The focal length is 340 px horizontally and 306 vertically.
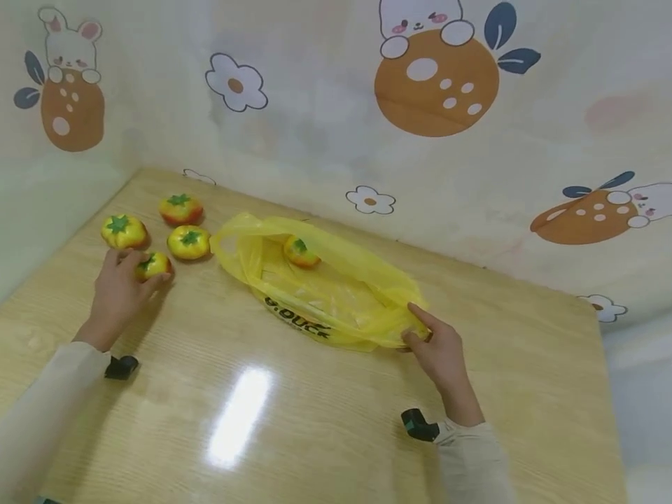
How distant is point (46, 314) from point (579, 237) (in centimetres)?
86.9

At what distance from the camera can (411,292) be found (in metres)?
0.600

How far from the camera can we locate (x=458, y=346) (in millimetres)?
471

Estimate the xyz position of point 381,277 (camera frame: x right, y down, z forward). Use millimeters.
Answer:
(80, 51, 618)

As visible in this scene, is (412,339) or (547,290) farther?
(547,290)

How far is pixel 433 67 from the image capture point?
0.372m

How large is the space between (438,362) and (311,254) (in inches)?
10.65

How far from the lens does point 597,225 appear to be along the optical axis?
0.549 metres

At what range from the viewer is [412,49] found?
362 millimetres

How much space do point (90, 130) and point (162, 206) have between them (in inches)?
6.57

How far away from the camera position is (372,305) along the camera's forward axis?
64.4 centimetres

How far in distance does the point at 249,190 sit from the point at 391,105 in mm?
374

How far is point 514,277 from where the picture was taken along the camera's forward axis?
73.5 cm

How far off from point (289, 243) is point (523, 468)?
1.715 feet

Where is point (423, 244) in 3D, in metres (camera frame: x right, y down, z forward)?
(0.178, -0.016, 0.712)

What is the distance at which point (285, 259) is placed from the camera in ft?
2.105

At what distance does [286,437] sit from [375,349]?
19.5 centimetres

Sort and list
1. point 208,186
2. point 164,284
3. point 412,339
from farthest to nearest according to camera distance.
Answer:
point 208,186, point 164,284, point 412,339

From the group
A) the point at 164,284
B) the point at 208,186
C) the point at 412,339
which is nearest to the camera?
the point at 412,339

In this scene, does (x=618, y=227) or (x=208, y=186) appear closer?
(x=618, y=227)

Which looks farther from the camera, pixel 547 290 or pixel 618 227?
pixel 547 290

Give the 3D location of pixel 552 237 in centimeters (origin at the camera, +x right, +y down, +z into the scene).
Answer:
(36.6, -2.8, 60.1)

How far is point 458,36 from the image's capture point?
0.338 m
